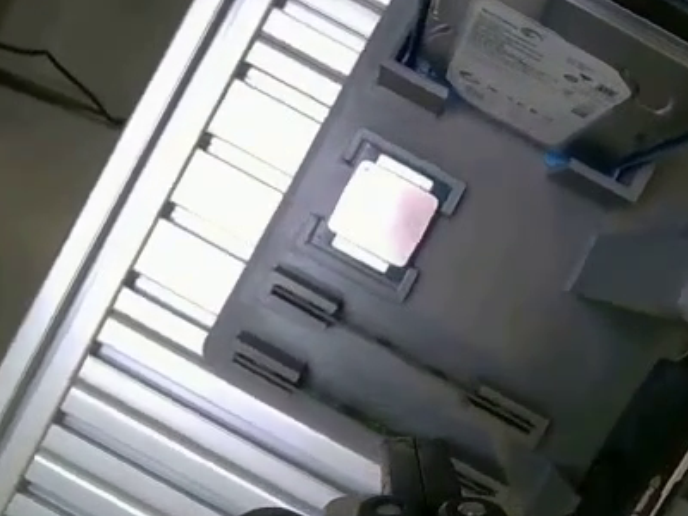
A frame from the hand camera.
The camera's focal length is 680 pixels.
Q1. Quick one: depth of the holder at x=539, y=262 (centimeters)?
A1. Approximately 32.6 centimeters

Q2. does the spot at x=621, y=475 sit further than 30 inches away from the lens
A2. No

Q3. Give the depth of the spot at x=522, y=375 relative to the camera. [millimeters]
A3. Approximately 327 millimeters

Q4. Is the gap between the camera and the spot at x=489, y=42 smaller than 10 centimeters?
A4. No

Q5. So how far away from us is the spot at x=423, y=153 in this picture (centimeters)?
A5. Approximately 32.7 centimeters

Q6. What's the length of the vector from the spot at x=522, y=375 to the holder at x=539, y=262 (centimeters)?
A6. Approximately 5.6 centimeters

